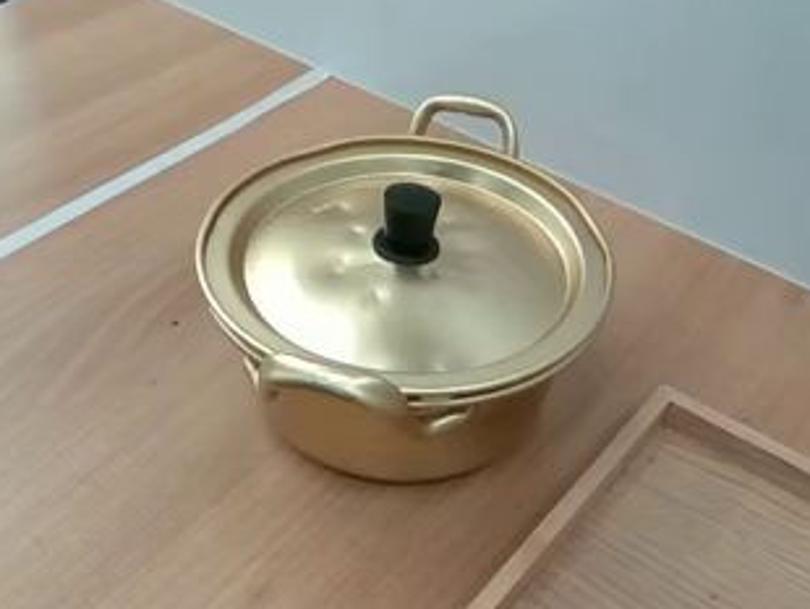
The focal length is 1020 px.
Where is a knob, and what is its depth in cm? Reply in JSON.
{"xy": [411, 215], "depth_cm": 39.2}
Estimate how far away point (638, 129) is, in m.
0.56
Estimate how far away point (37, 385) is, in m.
0.44
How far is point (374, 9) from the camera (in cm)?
61.0
